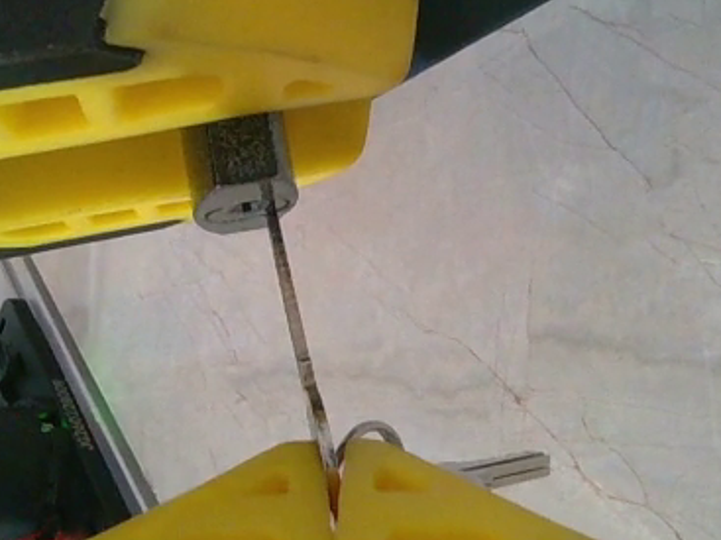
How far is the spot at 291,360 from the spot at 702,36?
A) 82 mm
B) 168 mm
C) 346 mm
B)
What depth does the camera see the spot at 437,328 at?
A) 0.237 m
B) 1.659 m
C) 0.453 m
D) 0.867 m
A)
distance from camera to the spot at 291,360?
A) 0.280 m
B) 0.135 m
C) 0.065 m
A)
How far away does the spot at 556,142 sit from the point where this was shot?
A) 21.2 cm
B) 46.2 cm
A)
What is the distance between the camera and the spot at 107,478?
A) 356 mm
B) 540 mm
A)
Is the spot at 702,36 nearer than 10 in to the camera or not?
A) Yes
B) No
A)
